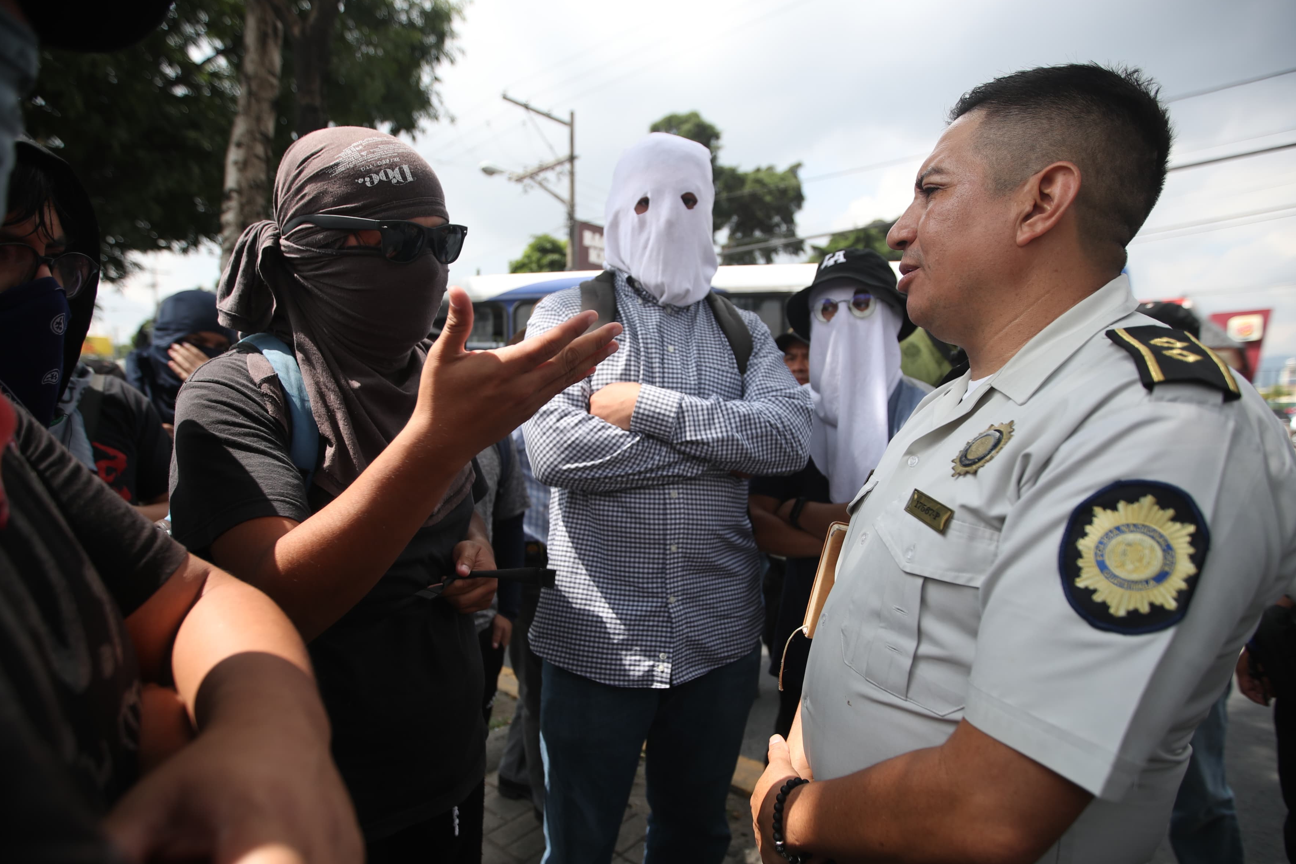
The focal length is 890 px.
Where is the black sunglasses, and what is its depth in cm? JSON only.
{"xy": [392, 235], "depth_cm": 88.6}
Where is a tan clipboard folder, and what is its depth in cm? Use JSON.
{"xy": [816, 598], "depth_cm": 92.9}
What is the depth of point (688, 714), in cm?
115.6
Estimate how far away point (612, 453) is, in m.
1.104
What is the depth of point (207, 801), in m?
0.393
